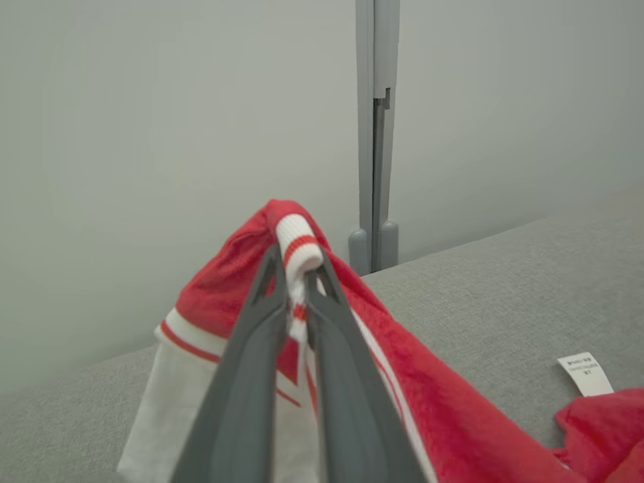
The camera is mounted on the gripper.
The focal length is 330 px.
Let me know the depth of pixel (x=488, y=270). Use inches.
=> 14.5
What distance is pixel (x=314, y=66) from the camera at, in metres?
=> 0.471
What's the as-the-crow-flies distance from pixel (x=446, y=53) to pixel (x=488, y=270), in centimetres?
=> 37.1
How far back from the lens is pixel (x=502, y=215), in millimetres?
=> 776
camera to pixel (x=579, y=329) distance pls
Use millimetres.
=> 286
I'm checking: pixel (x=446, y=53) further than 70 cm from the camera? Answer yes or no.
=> No.
